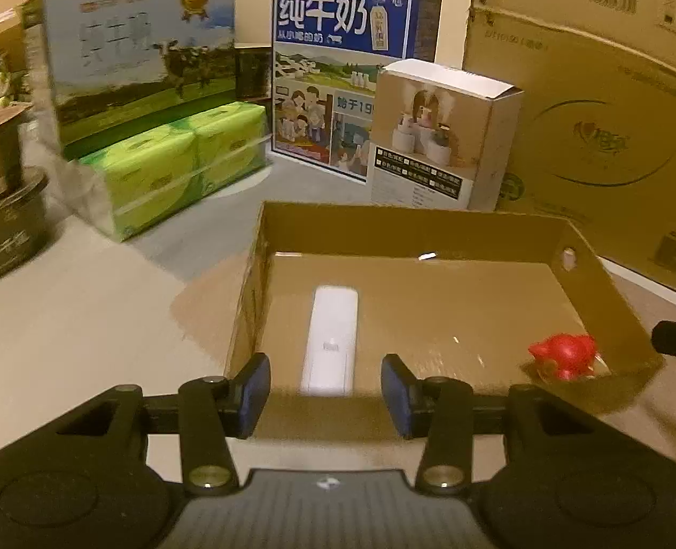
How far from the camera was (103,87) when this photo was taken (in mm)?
358

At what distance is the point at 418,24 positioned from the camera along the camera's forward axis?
402mm

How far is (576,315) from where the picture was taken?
1.210 feet

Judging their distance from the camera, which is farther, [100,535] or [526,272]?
[526,272]

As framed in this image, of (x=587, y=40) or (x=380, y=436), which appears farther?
(x=587, y=40)

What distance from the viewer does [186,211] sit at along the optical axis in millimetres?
469

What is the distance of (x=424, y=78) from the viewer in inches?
14.23

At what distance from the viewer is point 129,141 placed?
40.7 centimetres

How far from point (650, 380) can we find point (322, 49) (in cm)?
53.9

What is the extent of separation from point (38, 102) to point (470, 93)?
490mm

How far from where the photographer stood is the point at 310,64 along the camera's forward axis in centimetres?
50.3

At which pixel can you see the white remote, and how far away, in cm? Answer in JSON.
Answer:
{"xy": [330, 339], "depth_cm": 30.9}

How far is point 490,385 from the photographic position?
30.1cm

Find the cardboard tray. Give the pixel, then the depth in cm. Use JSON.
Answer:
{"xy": [413, 222], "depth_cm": 39.2}

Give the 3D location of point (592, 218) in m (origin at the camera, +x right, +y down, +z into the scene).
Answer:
(0.337, -0.071, 0.447)

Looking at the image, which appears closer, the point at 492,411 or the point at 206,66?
the point at 492,411

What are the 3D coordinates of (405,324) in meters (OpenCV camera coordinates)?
(0.060, 0.044, 0.348)

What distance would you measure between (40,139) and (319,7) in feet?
1.367

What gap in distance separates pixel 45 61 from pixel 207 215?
276 mm
